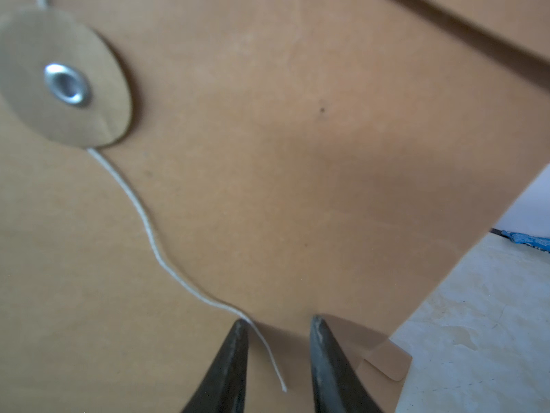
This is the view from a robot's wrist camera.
Question: Tell me how far into the scene point (248, 394) sits, measured from the camera.
a: 6.3 centimeters
b: 11.9 centimeters
Answer: b

Question: What is the distance between the camera and point (517, 128)?
a: 6.2 centimeters
b: 9.6 centimeters
Answer: a

Question: Let me check the distance from point (537, 136) to point (230, 296).
a: 15.5 centimeters
b: 22.7 centimeters
c: 10.6 centimeters
Answer: c

Question: What is the distance between point (517, 128) and point (122, 183), measured point to point?
a: 11.1 centimeters
b: 22.9 centimeters
c: 2.6 centimeters
d: 5.4 centimeters
Answer: a

